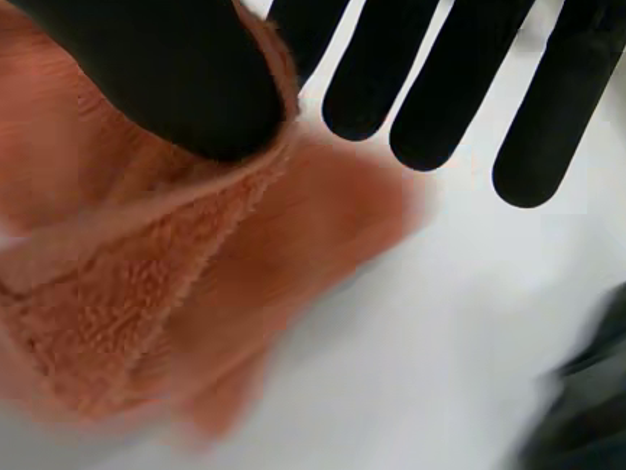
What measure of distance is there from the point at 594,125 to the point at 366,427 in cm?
41.4

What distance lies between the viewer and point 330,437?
0.730 feet

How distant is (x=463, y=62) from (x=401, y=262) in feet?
0.543

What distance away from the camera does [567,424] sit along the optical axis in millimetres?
292

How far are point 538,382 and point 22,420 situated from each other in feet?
0.807

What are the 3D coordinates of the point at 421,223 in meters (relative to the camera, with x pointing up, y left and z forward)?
(0.006, -0.058, 0.301)

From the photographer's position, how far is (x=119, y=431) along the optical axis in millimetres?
182

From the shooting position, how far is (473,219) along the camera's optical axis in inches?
13.02

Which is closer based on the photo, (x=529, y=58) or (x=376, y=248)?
(x=376, y=248)

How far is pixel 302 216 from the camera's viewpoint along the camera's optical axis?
10.06 inches

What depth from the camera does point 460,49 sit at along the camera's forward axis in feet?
0.406

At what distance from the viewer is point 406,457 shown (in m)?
0.240

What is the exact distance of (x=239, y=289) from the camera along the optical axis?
0.221 meters

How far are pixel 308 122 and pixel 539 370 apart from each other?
18.4 centimetres

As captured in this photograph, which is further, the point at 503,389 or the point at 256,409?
the point at 503,389

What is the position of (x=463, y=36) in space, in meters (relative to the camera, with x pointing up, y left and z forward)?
(0.045, -0.034, 0.123)

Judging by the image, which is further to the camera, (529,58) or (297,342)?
(529,58)
